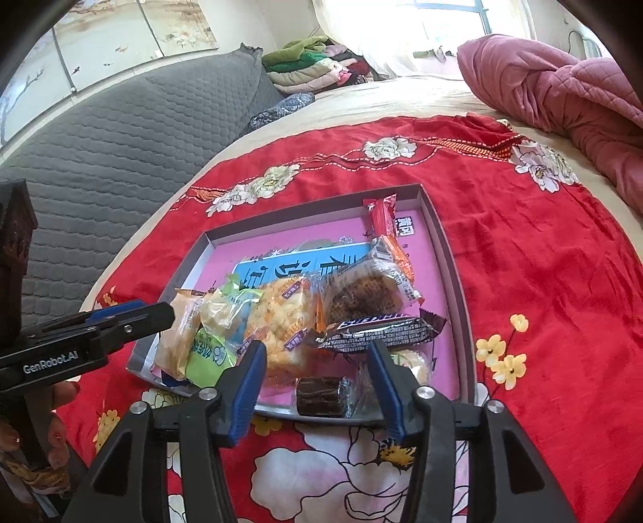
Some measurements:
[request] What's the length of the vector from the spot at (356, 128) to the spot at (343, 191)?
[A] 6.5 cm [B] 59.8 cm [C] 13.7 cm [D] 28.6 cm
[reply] D
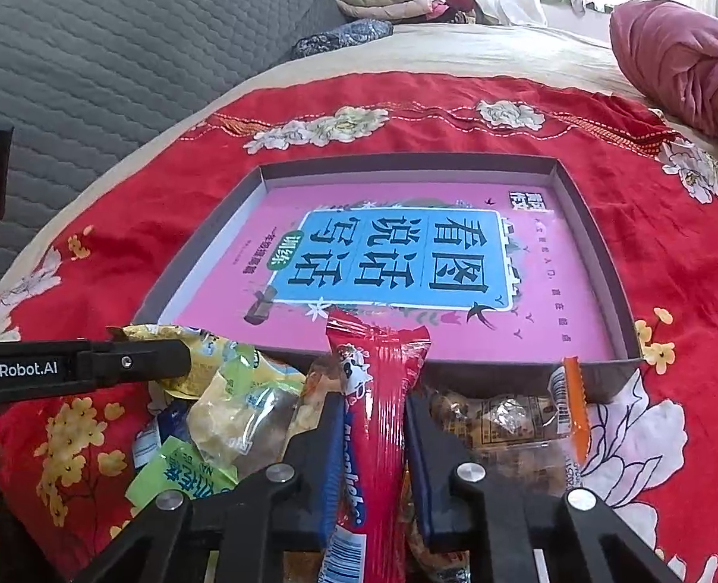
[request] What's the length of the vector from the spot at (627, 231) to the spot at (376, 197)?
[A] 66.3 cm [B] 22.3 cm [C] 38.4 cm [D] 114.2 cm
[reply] B
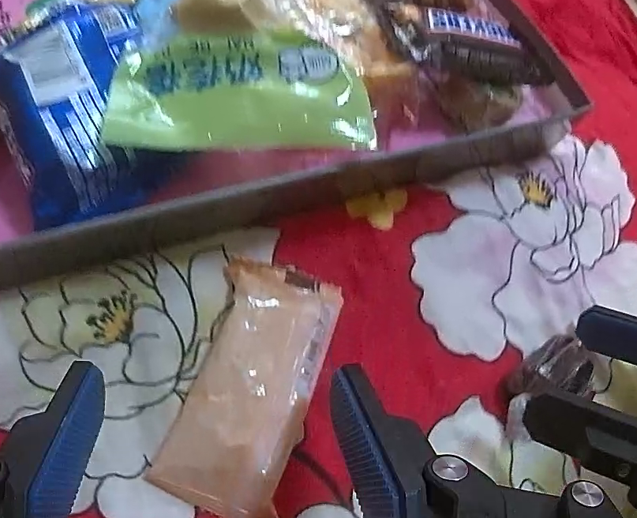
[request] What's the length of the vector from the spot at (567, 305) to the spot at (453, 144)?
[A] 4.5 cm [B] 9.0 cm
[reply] B
